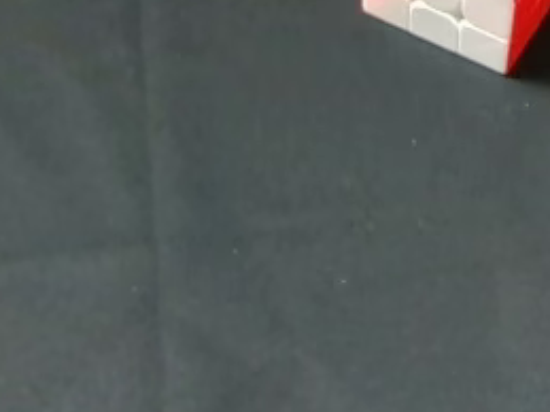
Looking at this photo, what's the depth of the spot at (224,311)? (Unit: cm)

38.1

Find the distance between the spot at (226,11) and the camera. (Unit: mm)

439

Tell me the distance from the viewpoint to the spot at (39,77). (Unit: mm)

429

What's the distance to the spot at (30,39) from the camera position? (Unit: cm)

43.7

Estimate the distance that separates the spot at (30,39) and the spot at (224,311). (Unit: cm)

12.2

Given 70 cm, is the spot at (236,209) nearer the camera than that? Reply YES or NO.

YES

